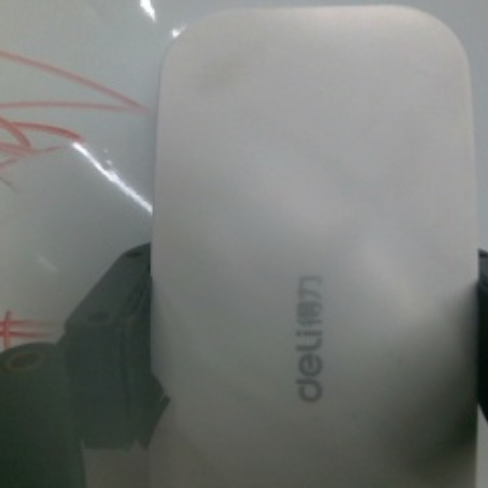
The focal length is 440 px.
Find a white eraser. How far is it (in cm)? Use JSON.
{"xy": [318, 253], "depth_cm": 7.7}
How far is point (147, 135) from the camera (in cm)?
11.3
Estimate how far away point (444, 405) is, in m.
0.077
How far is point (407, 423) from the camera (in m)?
0.076
